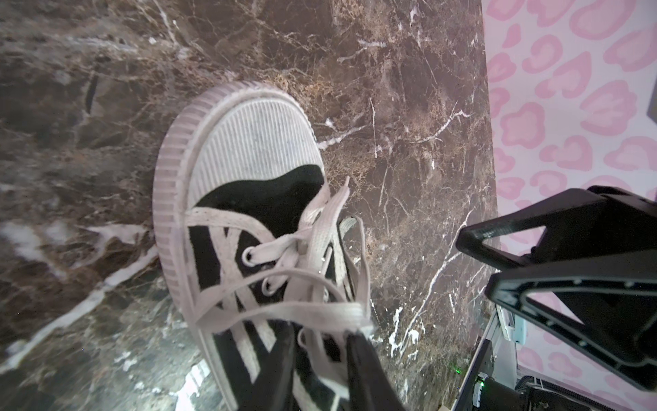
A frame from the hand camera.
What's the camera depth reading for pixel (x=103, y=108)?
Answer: 11 centimetres
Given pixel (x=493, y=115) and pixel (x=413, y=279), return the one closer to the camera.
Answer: pixel (x=413, y=279)
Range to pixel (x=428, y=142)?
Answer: 31 centimetres
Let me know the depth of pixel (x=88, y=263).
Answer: 10 centimetres
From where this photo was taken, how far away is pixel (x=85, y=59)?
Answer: 10 centimetres
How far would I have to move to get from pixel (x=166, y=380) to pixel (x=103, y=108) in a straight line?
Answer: 13 centimetres
